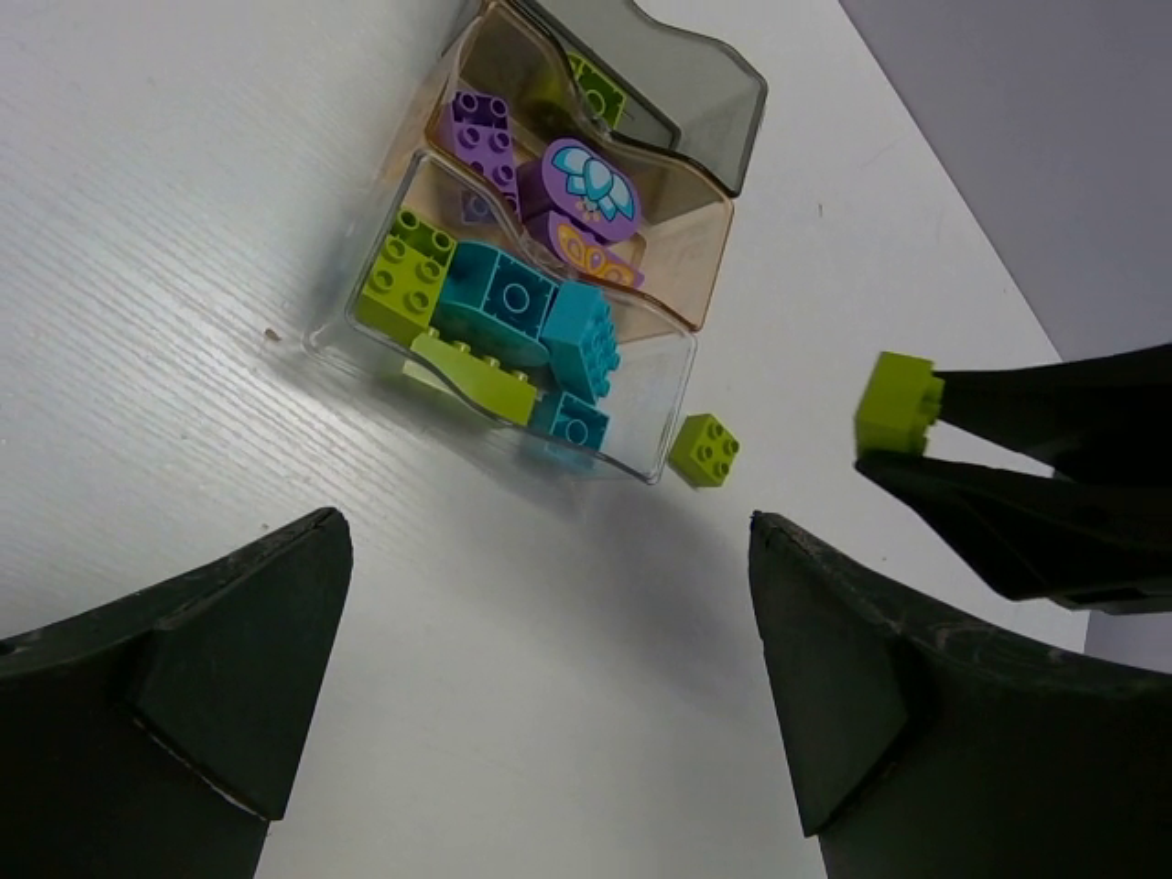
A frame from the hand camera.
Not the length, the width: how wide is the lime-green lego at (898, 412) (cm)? About 2.8 centimeters across.
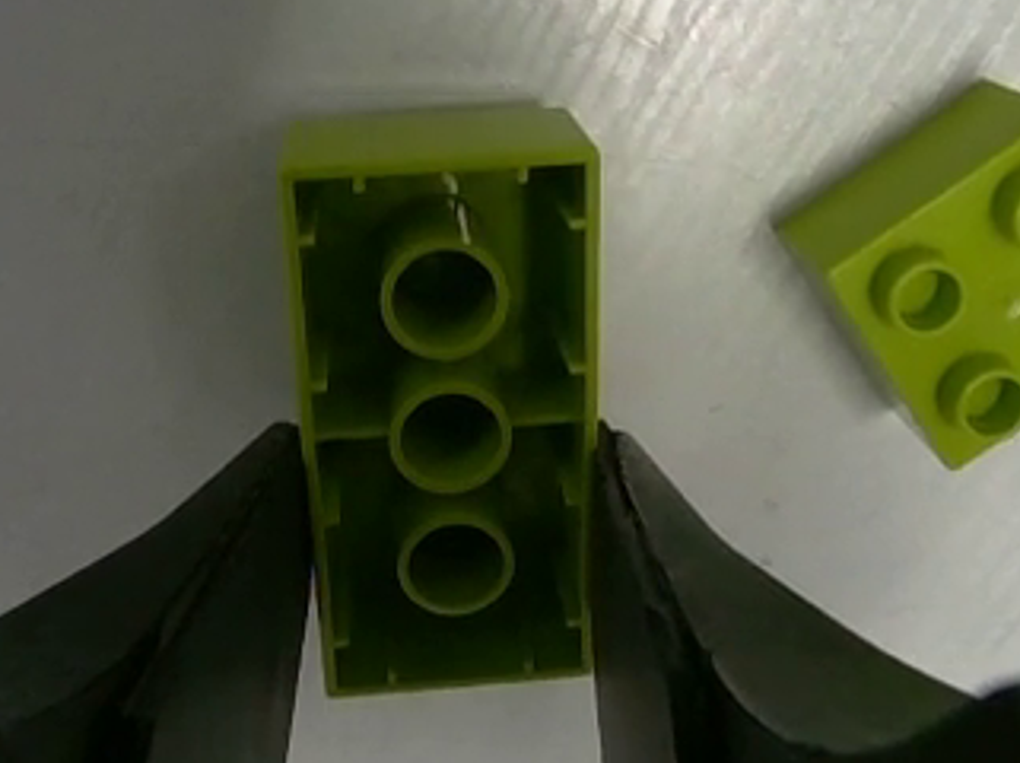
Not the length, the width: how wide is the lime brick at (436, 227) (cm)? About 3.1 centimeters across.
